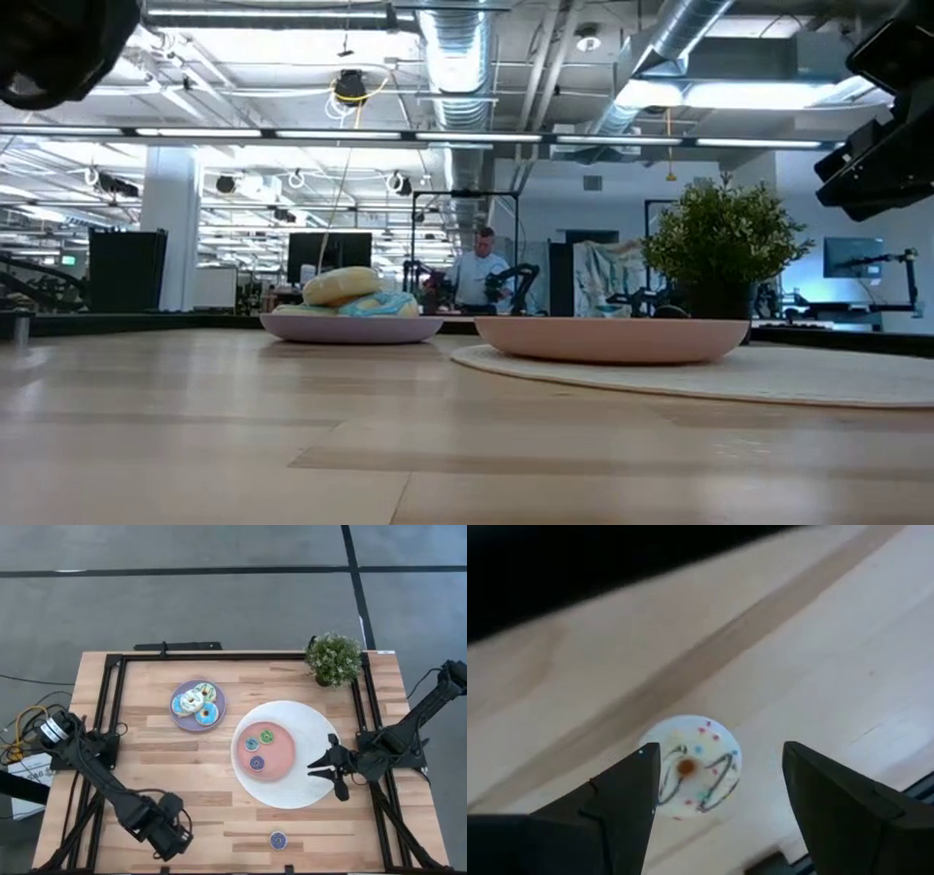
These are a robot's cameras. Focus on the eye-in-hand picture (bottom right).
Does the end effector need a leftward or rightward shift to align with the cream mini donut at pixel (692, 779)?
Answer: Left
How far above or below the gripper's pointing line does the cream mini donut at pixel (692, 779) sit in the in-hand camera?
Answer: 1 inch down
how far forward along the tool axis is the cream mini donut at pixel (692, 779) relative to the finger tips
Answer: 1 inch
